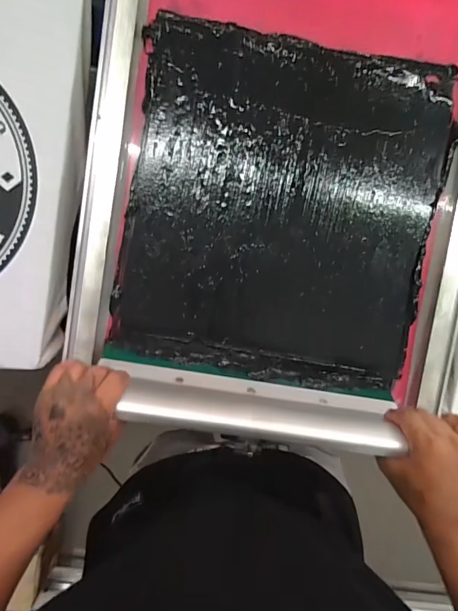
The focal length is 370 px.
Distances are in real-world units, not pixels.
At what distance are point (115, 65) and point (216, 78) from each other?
0.419 feet

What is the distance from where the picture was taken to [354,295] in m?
0.536

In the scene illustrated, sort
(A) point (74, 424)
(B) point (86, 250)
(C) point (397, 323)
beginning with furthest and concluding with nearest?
(C) point (397, 323) > (B) point (86, 250) > (A) point (74, 424)

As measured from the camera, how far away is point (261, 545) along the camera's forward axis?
46.0cm

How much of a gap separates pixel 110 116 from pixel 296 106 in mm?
245

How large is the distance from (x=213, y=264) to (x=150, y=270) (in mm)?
88

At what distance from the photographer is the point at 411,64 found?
0.507 meters

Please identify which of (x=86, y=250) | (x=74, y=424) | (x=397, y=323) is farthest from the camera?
(x=397, y=323)

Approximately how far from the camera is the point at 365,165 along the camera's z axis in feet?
1.689

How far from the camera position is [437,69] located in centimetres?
51.0

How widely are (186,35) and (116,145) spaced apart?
17.2 centimetres

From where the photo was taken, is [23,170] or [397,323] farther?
[397,323]

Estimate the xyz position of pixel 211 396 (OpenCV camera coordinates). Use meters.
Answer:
(-0.022, 0.114, 0.466)

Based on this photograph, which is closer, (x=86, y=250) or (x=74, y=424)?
(x=74, y=424)

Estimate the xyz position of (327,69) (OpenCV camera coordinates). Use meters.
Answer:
(0.132, -0.316, 0.499)

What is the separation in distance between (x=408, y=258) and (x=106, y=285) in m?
0.424

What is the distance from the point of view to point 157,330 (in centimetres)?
52.1

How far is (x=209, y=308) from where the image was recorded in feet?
1.717

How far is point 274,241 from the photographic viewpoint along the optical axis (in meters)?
0.521

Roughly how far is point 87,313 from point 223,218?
0.729 ft

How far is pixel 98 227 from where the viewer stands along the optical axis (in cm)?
47.7

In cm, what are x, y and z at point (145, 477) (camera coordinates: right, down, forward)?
(-13.1, 27.0, 58.5)
